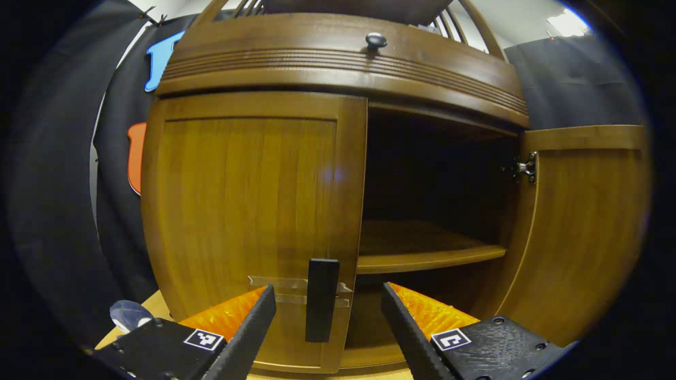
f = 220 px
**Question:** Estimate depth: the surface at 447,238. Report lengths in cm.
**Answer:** Its depth is about 32.5 centimeters.

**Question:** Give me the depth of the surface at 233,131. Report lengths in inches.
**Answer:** About 7.4 inches.

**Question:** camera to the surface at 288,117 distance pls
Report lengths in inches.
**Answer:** That's 7.7 inches.

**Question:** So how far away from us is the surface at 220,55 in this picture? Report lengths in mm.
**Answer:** The depth is 172 millimeters.

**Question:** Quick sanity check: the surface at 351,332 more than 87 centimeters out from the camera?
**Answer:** nope

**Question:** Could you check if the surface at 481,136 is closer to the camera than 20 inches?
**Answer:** yep

